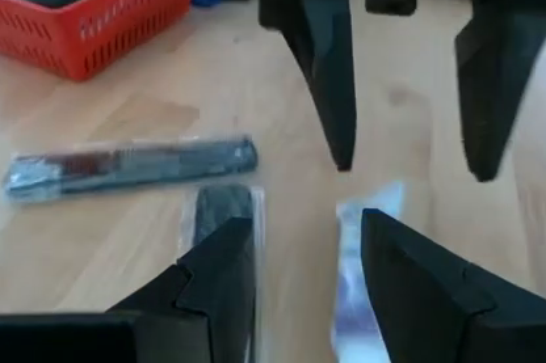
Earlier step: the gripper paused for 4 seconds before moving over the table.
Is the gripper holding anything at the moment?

No, it doesn't appear to be.

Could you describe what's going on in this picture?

Black gripper fingers reach over a light wooden surface where a few slim items in clear or shiny wrapping are lying. Two of the items look dark and one looks whitish with purple. Part of a red plastic basket shows in the upper left corner, and the picture is rather blurry.

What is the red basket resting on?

A light wooden surface.

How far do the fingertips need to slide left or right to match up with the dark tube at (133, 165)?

Left: 0.080 m.

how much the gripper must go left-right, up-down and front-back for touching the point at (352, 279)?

Right: 0.027 m / down: 0.059 m / forward: 0.056 m.

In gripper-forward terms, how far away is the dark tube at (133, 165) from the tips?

0.110 m.

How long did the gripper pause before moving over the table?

It paused for 4 seconds.

